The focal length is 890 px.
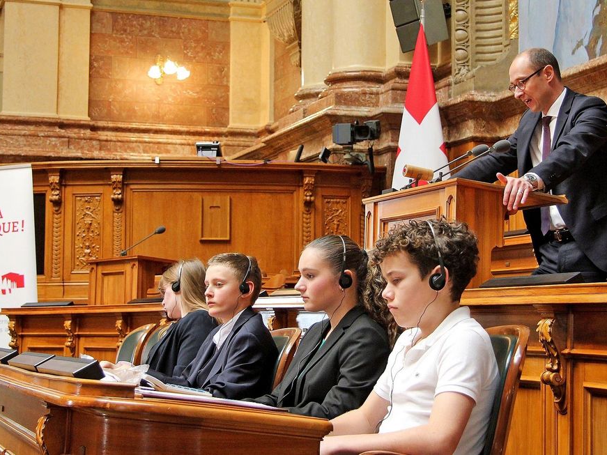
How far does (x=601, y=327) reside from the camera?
2678 mm

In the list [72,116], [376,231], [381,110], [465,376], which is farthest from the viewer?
[72,116]

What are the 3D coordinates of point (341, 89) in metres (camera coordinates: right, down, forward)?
(0.38, -1.38, 8.95)

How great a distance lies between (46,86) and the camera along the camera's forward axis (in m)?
12.1

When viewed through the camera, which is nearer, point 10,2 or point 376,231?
point 376,231

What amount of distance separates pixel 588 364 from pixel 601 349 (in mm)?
68

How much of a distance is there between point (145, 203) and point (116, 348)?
2.72 metres

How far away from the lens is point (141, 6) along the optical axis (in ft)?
42.6

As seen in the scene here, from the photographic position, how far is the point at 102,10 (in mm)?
12789

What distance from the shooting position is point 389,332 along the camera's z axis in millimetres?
2766

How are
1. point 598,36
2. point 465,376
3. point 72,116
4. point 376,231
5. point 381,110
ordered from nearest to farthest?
point 465,376 → point 376,231 → point 598,36 → point 381,110 → point 72,116

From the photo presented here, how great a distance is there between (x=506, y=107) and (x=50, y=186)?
4.69 meters

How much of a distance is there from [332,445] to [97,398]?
2.13 feet

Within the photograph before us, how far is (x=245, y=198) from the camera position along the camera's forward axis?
9.15 meters

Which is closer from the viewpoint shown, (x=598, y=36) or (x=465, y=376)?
(x=465, y=376)

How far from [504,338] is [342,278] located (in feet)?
2.57

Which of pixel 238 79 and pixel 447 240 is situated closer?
pixel 447 240

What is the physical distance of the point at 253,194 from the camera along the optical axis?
9.15 m

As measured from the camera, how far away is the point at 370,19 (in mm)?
9213

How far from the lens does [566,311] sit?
280 centimetres

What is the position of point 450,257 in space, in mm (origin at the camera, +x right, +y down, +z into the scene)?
(372, 76, 2259)

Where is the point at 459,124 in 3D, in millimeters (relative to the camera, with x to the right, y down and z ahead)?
(1406, -929, 8051)

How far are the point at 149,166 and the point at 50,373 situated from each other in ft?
23.6
